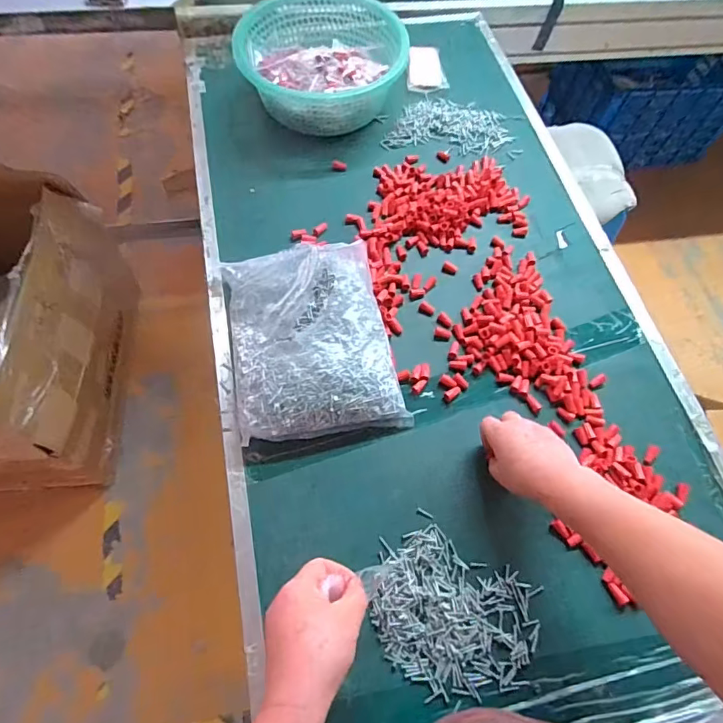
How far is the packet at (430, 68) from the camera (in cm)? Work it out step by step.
Edge pixels: (427, 46), (427, 91)
Actual size ≈ 8.1 cm
Size in the image = 91 - 46 = 45 px
Focal length ≈ 480 px
Depth = focal length × actual size / size in the image = 480 × 8.1 / 45 = 86.4 cm
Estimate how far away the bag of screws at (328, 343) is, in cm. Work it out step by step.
Edge pixels: (299, 243), (324, 436)
Actual size ≈ 24.6 cm
Size in the image = √((324 - 299)² + (436 - 243)²) = 195 px
Depth = focal length × actual size / size in the image = 480 × 24.6 / 195 = 60.6 cm
